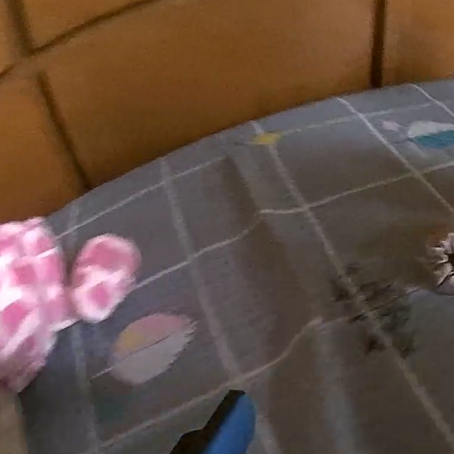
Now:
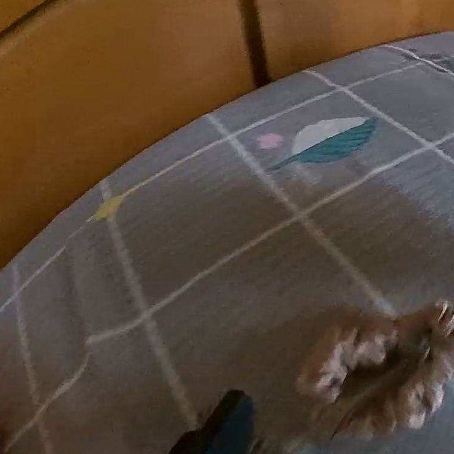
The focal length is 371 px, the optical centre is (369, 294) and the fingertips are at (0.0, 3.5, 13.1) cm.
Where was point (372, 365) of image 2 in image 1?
out of view
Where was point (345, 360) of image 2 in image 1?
[451, 244]
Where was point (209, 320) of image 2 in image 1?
[352, 218]
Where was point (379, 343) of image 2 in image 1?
out of view
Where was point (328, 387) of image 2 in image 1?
[441, 253]
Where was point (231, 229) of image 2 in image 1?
[369, 171]
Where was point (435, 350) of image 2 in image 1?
out of view
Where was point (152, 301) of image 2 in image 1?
[310, 201]
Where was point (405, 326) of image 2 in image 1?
out of view
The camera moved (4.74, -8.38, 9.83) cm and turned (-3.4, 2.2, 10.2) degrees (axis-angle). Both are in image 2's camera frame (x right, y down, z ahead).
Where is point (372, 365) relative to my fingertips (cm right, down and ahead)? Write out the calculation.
Same point in image 1: out of view, so can't triangulate
Depth by eye ≈ 15.4 cm
Right of the camera = (x − centre x) × depth / focal length = (372 − 369) × 15.4 / 371 = 0.1 cm
Down from the camera = (y − centre y) × depth / focal length = (365 − 294) × 15.4 / 371 = 2.9 cm
Offset = (right, down, depth) − fingertips = (0.1, 2.9, 15.4) − (0.0, 3.5, 13.1) = (0.1, -0.6, 2.3) cm
Between the fingers? no
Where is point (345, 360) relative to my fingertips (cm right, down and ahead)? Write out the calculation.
Same point in image 1: (451, 244)
Lens distortion: small
Without the rotation = (451, 244) rotated by (3.4, -2.2, -10.2) degrees = (425, 209)
Parallax in y = 209 − 360 = -151 px
Pixels from centre = 209 − 294 = -85 px
Depth = (focal length × move down − pixels from centre × move ahead) / parallax = (371 × (-8.38) − (-85) × 9.83) / (-151) = (-3108.98 − (-835.55)) / (-151) = -2273.43 / (-151) = 15.1 cm
Right of the camera = (x − centre x) × depth / focal length = (345 − 369) × 15.1 / 371 = -1.0 cm
Down from the camera = (y − centre y) × depth / focal length = (360 − 294) × 15.1 / 371 = 2.7 cm
Offset = (right, down, depth) − fingertips = (-1.0, 2.7, 15.1) − (0.0, 3.5, 13.1) = (-1.0, -0.8, 2.0) cm
Between the fingers? no
